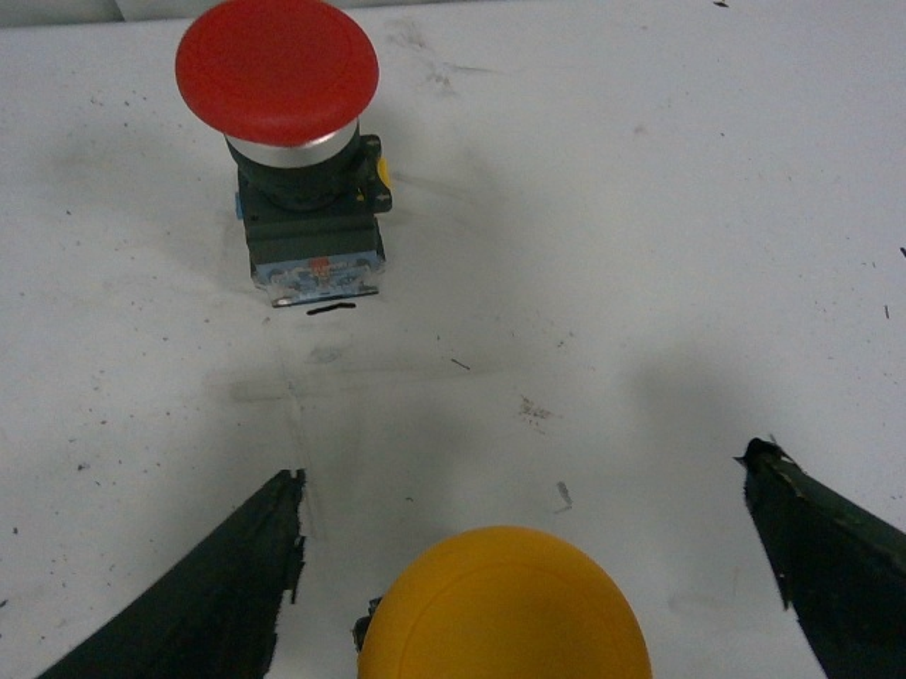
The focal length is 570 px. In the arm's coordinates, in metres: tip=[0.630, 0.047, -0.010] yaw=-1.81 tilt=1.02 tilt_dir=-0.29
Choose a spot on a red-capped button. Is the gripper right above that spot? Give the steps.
Red-capped button: pixel (279, 72)
Where the gripper would land: (466, 529)
Error right in the picture ≈ -0.044 m
Error up in the picture ≈ 0.072 m
Picture right, in the arm's axes = (cos(yaw), sin(yaw)) = (cos(-1.81), sin(-1.81)) = (-0.237, -0.972)
Picture up, in the arm's axes = (-sin(yaw), cos(yaw)) = (0.972, -0.237)
Move = error right × picture right + error up × picture up = -0.044 × (-0.237, -0.972) + 0.072 × (0.972, -0.237) = (0.080, 0.026) m
New position = tip + move = (0.630, 0.047) + (0.080, 0.026) = (0.710, 0.073) m
Distance to move = √(0.080² + 0.026²) = 0.084 m
Lined up (within 0.02 m)? 0.084 ≥ 0.02, so no
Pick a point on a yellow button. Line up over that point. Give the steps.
Yellow button: pixel (503, 610)
Where the gripper would land: (466, 529)
Error right in the picture ≈ -0.003 m
Error up in the picture ≈ -0.023 m
Picture right, in the arm's axes = (cos(yaw), sin(yaw)) = (cos(-1.81), sin(-1.81)) = (-0.237, -0.972)
Picture up, in the arm's axes = (-sin(yaw), cos(yaw)) = (0.972, -0.237)
Move = error right × picture right + error up × picture up = -0.003 × (-0.237, -0.972) + (-0.023) × (0.972, -0.237) = (-0.022, 0.008) m
New position = tip + move = (0.630, 0.047) + (-0.022, 0.008) = (0.608, 0.055) m
Distance to move = √((-0.022)² + 0.008²) = 0.023 m
Lined up before the move (within 0.02 m)? 0.023 ≥ 0.02, so no
